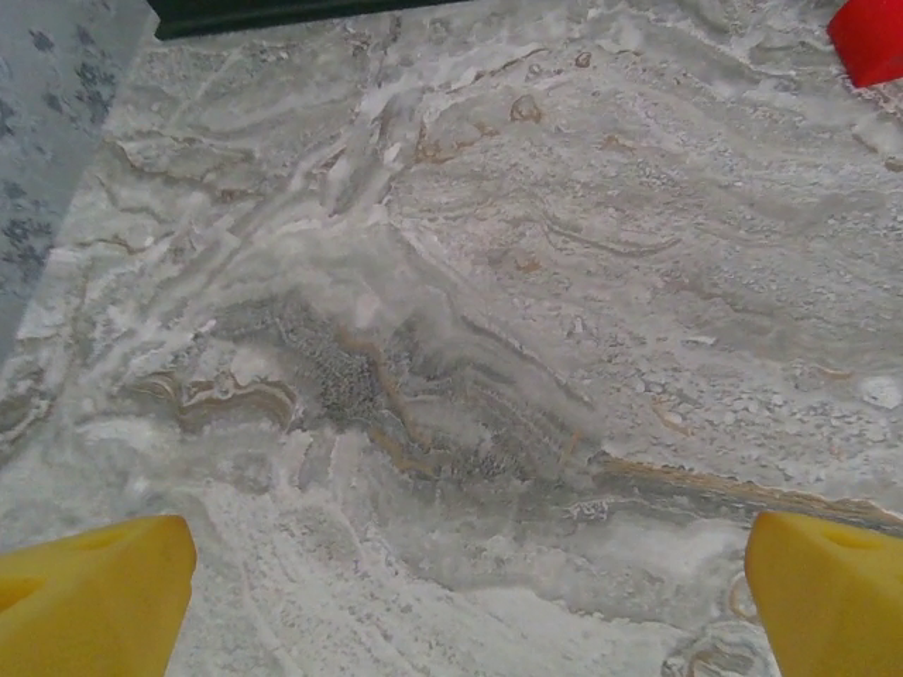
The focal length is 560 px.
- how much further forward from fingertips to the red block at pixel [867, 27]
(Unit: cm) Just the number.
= 16.1
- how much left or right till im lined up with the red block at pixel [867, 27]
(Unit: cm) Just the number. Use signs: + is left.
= -14.5
